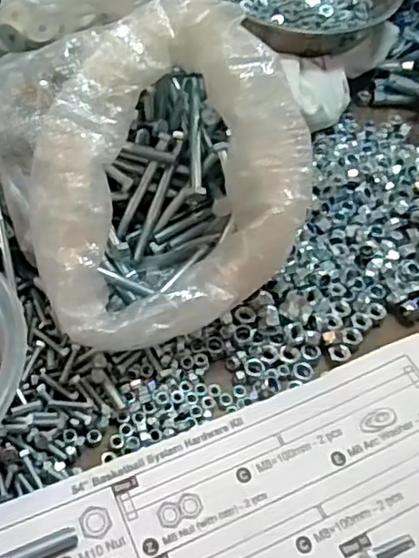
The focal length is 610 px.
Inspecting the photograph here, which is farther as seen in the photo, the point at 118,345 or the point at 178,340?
the point at 178,340

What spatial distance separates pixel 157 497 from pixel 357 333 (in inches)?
8.07

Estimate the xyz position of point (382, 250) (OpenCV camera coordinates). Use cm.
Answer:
(14.6, -2.5, 53.2)

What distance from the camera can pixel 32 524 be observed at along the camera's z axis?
13.47 inches

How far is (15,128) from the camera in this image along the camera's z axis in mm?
421

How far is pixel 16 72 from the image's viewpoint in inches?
17.06

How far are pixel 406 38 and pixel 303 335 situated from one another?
1.414 ft

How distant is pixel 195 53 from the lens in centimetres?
41.5

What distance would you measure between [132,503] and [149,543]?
24mm

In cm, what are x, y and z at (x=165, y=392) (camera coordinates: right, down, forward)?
(-3.1, 7.8, 42.6)

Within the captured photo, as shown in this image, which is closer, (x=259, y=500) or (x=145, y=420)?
(x=259, y=500)

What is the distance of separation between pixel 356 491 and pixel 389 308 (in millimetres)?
170

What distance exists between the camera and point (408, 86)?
2.216 feet

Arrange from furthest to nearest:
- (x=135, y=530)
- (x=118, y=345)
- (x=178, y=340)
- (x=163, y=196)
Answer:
(x=163, y=196)
(x=178, y=340)
(x=118, y=345)
(x=135, y=530)

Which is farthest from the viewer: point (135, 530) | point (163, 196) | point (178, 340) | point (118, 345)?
point (163, 196)

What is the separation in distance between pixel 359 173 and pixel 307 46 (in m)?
0.17

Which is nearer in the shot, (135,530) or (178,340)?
(135,530)

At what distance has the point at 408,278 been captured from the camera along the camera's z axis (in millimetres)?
515

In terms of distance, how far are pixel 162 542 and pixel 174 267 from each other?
8.34 inches

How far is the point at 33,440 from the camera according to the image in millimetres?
385

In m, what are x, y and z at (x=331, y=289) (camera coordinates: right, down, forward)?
(0.096, 0.008, 0.496)

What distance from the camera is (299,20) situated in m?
0.67

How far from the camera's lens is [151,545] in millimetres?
345
